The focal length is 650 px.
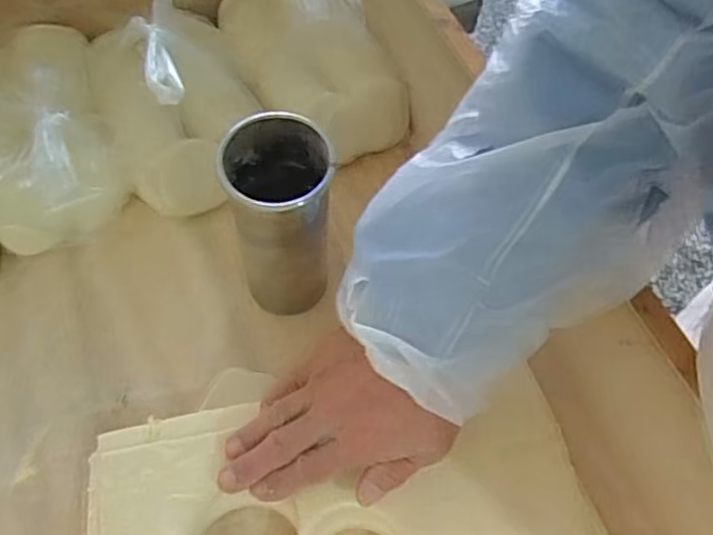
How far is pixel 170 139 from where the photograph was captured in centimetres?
49.7

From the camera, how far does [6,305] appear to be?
18.74 inches

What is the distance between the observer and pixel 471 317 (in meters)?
0.321

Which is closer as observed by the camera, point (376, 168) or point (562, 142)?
point (562, 142)

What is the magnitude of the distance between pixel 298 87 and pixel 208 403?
265 mm

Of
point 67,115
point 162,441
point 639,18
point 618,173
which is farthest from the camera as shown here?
point 67,115

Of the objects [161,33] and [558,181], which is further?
[161,33]

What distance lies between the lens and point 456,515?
1.308 ft

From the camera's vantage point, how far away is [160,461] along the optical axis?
1.316 feet

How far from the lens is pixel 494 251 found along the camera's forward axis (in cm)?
31.1

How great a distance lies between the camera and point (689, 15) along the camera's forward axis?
10.52 inches

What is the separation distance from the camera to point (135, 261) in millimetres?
499

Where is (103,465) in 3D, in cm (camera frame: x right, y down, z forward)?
(-16.0, 12.5, 40.2)

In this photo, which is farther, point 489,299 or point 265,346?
point 265,346

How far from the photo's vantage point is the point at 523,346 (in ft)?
1.077

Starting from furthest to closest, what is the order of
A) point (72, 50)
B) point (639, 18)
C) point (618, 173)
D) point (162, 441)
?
point (72, 50), point (162, 441), point (618, 173), point (639, 18)

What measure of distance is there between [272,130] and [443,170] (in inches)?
4.64

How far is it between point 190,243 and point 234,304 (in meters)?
0.066

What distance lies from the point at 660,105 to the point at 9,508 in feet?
1.433

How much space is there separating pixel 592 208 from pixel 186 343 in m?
0.299

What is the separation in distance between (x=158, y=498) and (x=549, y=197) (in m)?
0.284

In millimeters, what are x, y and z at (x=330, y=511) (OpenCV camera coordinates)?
(-16, 148, 397)

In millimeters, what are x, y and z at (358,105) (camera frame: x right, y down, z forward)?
(1, -136, 538)
